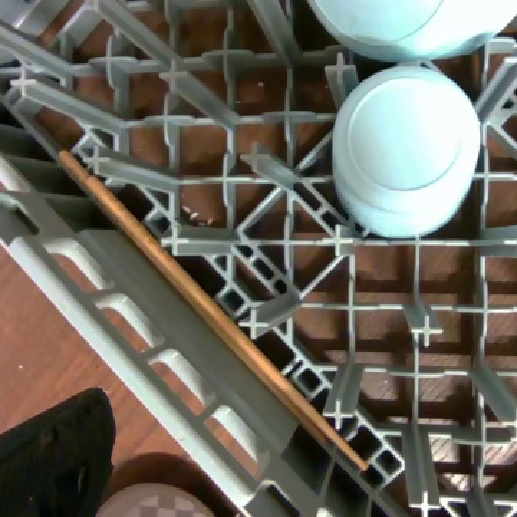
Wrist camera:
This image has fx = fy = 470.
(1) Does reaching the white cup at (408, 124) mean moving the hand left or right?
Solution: right
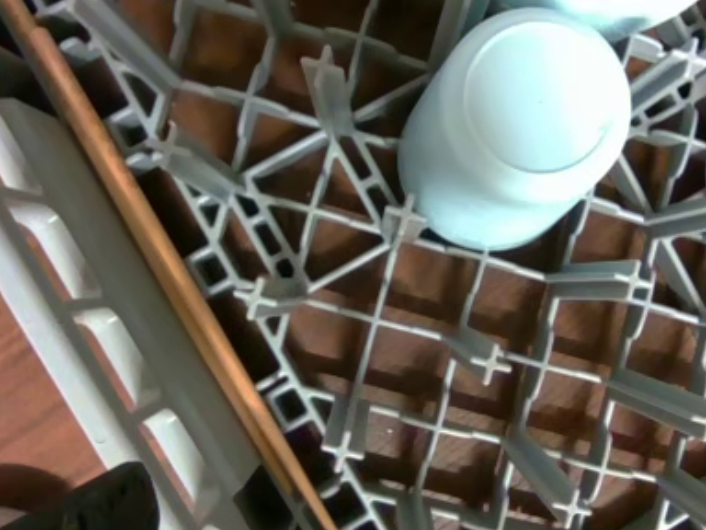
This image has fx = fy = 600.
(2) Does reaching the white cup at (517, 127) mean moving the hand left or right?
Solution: right
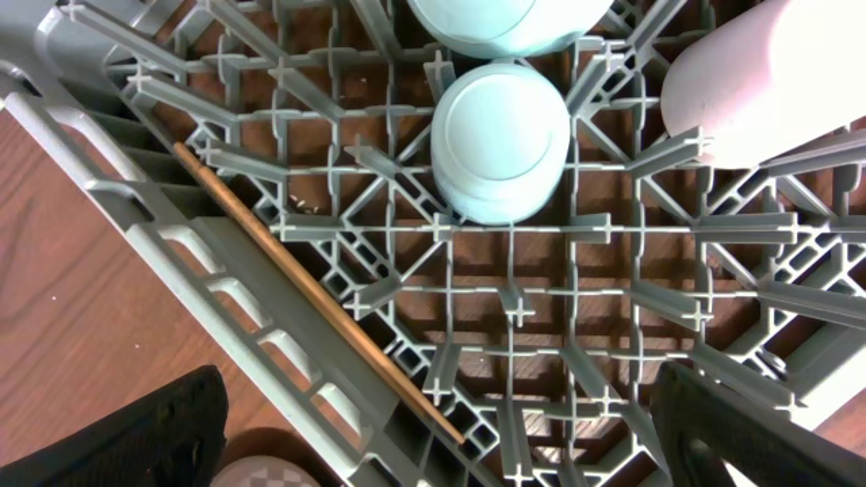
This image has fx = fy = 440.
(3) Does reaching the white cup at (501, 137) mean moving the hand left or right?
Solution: right
